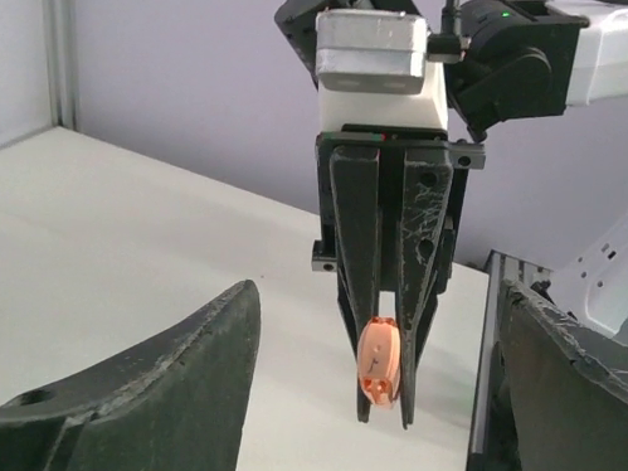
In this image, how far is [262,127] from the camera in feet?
2.751

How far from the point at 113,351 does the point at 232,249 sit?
8.14 inches

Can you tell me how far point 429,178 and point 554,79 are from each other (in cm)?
12.7

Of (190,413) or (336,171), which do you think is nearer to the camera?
(190,413)

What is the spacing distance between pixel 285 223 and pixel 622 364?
702 mm

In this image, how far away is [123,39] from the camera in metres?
0.844

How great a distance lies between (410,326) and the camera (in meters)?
0.245

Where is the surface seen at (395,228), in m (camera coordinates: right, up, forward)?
(0.039, 0.003, 0.248)

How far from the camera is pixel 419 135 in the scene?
0.807 ft

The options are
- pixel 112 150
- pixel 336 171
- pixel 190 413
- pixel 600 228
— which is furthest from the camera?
pixel 112 150

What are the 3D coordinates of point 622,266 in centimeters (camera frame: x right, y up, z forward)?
(25.5, -2.6, 41.7)

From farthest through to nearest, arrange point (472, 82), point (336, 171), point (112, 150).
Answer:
point (112, 150)
point (472, 82)
point (336, 171)

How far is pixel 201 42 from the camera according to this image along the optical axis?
31.67 inches

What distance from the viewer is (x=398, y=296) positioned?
0.247m

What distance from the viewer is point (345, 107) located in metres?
0.241

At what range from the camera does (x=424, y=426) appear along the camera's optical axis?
0.524m

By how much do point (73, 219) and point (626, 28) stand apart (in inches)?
25.00

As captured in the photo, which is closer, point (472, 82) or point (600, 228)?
point (472, 82)

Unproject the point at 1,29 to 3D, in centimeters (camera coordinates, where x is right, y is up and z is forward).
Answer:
(-41.5, 27.7, 77.7)

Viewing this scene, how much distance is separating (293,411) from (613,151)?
0.534 meters

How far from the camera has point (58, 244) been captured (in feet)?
2.166

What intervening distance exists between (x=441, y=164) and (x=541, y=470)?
0.496ft

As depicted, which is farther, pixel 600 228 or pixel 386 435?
pixel 600 228
